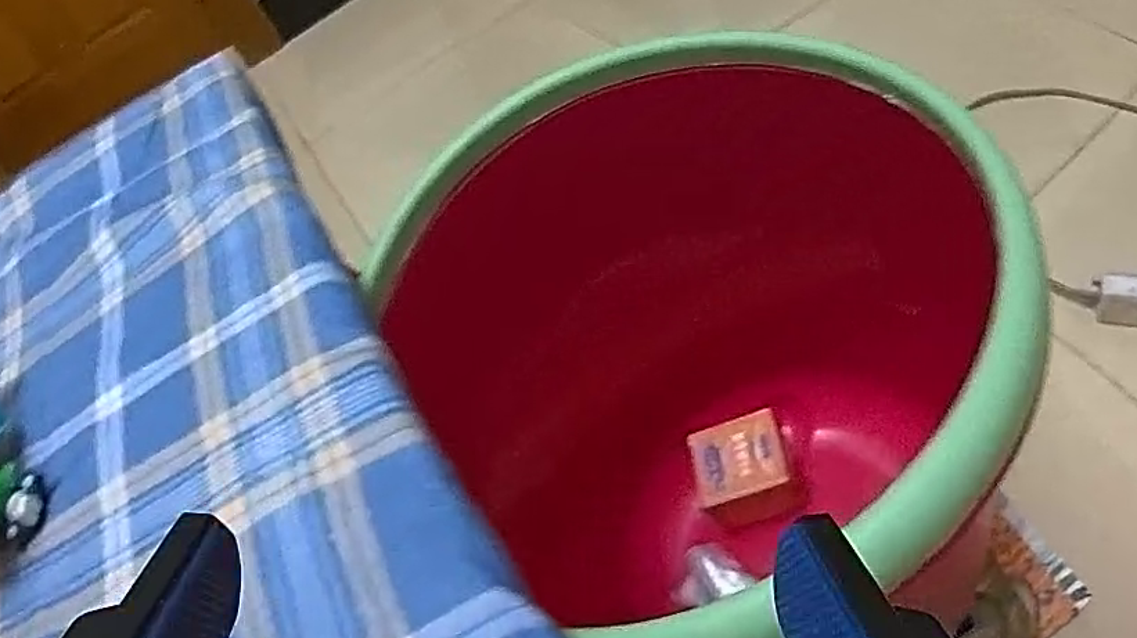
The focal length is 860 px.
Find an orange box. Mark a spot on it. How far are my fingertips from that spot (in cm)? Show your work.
Where the fingertips would meet: pixel (521, 535), depth ≈ 12.9 cm
Orange box: pixel (744, 479), depth ≈ 42.6 cm
Forward = object depth − fingertip depth = 42.6 − 12.9 = 29.7 cm
Right of the fingertips ≈ 11.8 cm
Down from the fingertips ≈ 5.7 cm
Distance = √(forward² + right² + down²) = √(29.7² + 11.8² + 5.7²) = 32.5 cm
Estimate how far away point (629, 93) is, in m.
0.341
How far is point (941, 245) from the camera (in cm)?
28.9
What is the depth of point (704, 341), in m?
0.431
